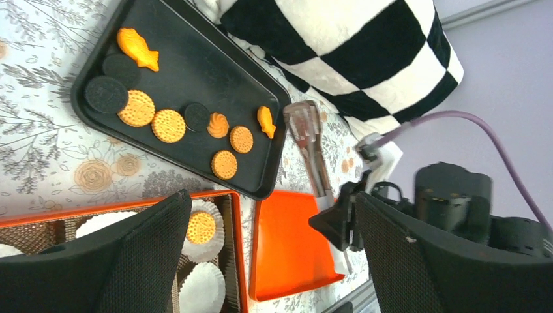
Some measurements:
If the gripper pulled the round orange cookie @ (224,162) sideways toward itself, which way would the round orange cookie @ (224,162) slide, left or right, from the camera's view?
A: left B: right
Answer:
B
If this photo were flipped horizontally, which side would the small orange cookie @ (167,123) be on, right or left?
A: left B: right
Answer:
B
